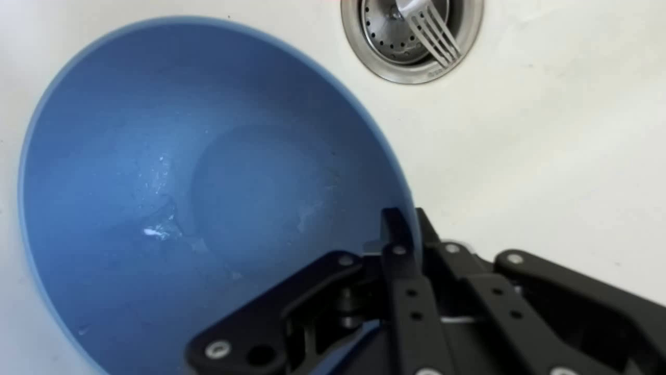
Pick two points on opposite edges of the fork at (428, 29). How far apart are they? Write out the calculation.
Physical size ≈ 2.4 cm
Edges: (418, 39), (442, 19)
Apparent size = sqrt((442 - 418)^2 + (39 - 19)^2) = 31 px
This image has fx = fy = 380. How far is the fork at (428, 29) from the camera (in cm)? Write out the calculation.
Distance from the camera = focal length * physical size / apparent size = 380 * 2.4 / 31 = 29.4 cm
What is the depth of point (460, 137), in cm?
32.5
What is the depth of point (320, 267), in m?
0.116
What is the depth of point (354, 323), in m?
0.123
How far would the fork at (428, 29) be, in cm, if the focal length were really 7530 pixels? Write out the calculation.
Distance from the camera = focal length * physical size / apparent size = 7530 * 2.4 / 31 = 583.0 cm
